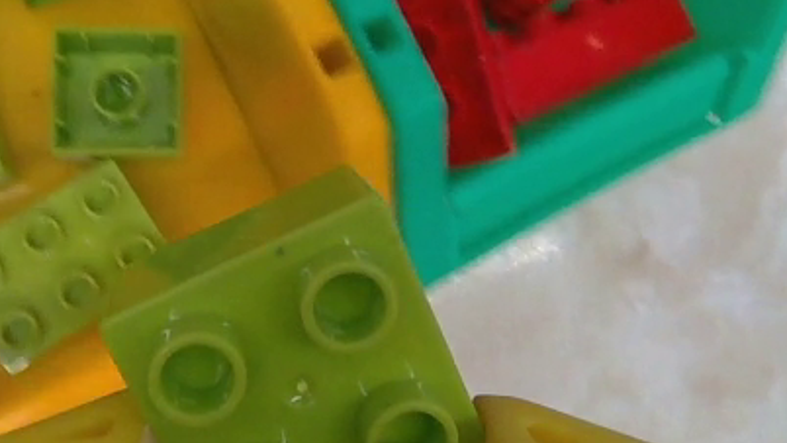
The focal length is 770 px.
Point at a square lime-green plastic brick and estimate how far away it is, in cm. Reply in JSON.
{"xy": [290, 391], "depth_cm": 8.3}
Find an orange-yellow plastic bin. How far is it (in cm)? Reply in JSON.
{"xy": [271, 28], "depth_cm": 15.7}
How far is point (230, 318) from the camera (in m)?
0.081
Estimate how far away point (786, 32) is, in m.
0.198
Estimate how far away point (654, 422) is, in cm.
23.5
